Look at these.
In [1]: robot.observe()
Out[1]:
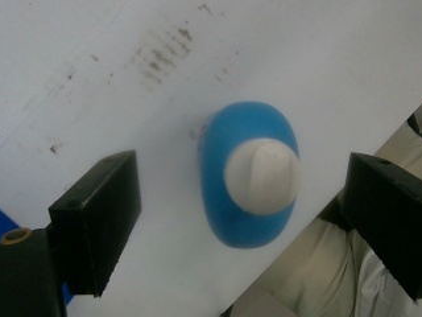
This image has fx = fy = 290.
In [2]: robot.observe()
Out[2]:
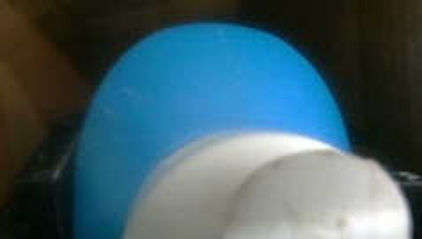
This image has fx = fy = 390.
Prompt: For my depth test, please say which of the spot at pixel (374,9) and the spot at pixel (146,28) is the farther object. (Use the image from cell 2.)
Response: The spot at pixel (146,28)

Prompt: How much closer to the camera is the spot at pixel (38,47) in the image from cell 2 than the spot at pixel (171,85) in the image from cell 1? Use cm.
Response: 17.0 cm

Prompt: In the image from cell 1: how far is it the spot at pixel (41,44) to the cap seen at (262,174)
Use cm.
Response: 28.4 cm

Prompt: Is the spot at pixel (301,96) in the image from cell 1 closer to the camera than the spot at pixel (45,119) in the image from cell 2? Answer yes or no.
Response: No

